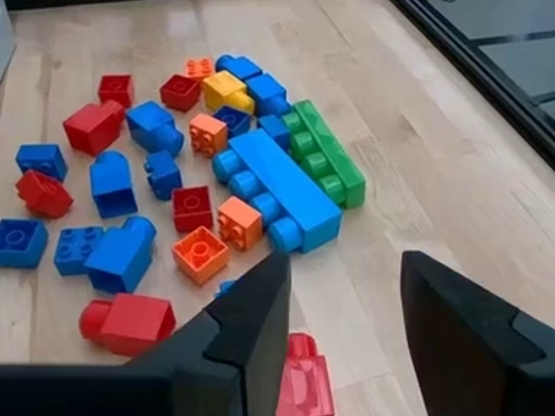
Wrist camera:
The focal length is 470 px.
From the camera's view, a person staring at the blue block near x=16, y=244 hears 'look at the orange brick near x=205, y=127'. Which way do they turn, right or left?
right

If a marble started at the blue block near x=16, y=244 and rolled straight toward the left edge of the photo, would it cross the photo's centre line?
no

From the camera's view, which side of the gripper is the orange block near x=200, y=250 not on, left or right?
right

